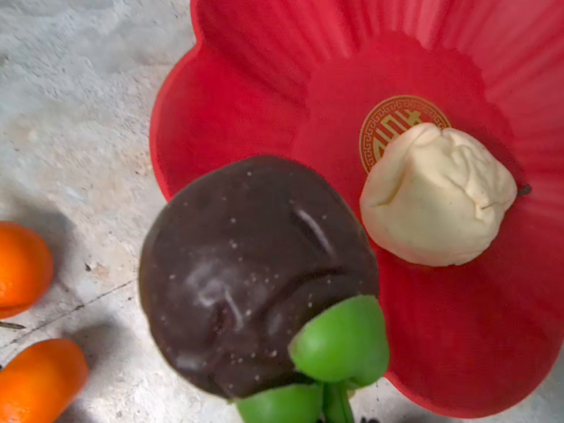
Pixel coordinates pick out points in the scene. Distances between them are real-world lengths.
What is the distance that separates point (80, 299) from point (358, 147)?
167mm

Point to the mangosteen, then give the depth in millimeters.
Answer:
[252, 273], 81 millimeters

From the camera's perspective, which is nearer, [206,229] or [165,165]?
[206,229]

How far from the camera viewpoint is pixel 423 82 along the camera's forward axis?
8.99 inches

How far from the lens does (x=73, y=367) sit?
19.1 cm

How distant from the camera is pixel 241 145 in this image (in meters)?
0.207

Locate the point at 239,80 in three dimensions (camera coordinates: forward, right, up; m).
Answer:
(0.202, -0.019, 0.062)

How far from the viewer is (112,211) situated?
8.91 inches

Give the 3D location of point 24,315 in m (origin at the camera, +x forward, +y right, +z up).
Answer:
(0.221, -0.127, -0.050)

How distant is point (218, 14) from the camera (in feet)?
0.630

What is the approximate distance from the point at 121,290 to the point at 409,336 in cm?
15.1

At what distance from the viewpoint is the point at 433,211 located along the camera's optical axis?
154mm

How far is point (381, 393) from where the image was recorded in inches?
8.24

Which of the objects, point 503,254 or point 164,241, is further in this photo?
point 503,254

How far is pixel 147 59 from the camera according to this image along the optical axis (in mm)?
237

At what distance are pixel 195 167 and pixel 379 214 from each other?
0.283ft

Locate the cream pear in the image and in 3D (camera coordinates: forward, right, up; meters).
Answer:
(433, 195), at (0.154, 0.064, 0.006)

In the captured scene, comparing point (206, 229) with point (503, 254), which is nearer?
point (206, 229)

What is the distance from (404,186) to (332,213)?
0.271 feet
